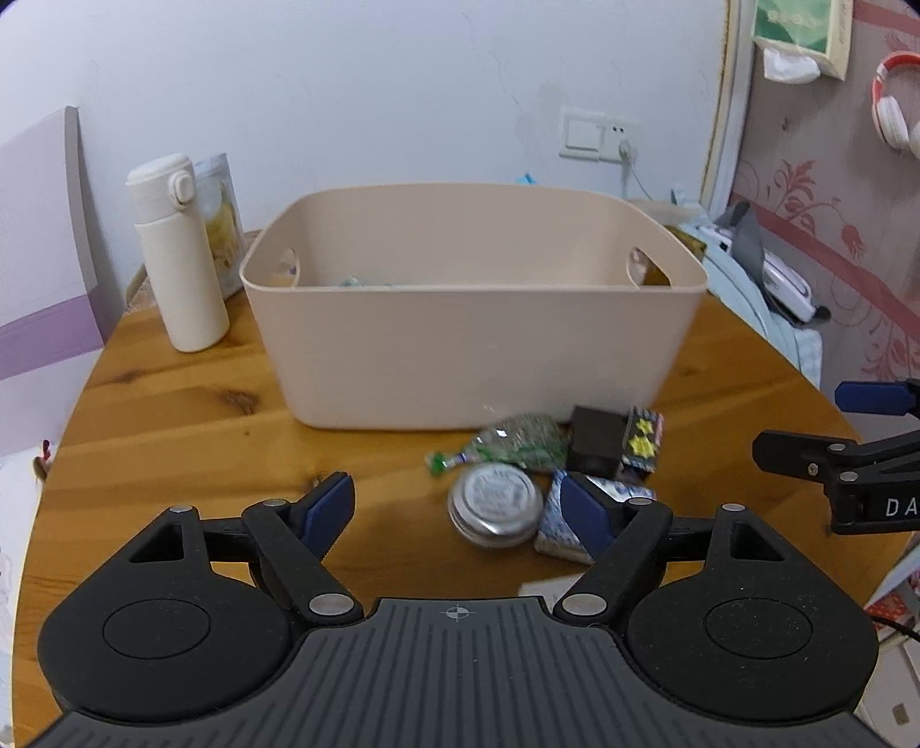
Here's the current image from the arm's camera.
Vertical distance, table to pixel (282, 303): 111mm
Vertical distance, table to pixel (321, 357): 74mm
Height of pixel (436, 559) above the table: 0mm
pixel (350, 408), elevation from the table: 31mm
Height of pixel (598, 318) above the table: 100mm
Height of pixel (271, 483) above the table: 0mm
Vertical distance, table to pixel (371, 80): 211mm
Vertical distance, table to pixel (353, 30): 293mm
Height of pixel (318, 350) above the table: 80mm
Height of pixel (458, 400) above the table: 39mm
